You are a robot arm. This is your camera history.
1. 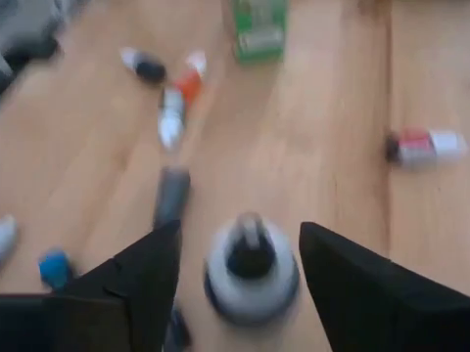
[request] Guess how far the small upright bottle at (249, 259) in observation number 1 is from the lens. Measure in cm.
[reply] 8.8 cm
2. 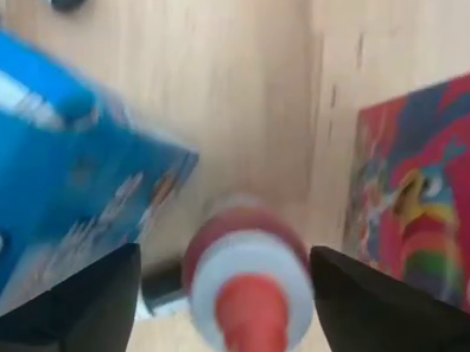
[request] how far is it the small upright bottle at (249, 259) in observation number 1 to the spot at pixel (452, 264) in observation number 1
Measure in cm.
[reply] 15.7 cm
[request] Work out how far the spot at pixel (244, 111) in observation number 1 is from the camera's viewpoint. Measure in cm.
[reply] 25.6 cm
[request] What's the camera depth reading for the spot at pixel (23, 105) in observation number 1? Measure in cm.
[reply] 27.6 cm
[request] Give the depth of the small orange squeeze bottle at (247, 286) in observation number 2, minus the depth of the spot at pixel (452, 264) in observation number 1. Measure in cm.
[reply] -10.5 cm
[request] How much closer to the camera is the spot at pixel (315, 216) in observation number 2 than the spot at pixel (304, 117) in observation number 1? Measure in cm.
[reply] 7.2 cm
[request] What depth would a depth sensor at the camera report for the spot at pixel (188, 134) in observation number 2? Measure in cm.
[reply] 17.5 cm
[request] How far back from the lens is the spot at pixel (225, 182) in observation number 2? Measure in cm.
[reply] 17.6 cm
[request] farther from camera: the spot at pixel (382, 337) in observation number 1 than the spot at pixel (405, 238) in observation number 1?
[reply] No
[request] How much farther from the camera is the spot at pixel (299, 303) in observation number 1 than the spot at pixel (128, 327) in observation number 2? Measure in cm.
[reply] 8.6 cm
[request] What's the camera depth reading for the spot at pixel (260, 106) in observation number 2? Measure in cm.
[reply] 17.5 cm
